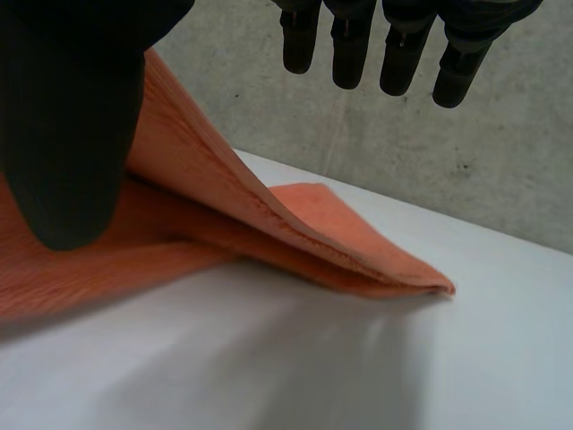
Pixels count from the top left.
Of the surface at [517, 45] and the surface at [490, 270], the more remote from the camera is the surface at [517, 45].
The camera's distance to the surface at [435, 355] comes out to 20 centimeters.
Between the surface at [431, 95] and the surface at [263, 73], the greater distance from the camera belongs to the surface at [263, 73].
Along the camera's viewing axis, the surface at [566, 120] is 45 centimeters out.
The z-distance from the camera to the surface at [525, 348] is 23 centimeters.
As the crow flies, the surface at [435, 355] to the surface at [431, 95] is 43 centimeters.
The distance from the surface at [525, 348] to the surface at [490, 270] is 13 centimeters.
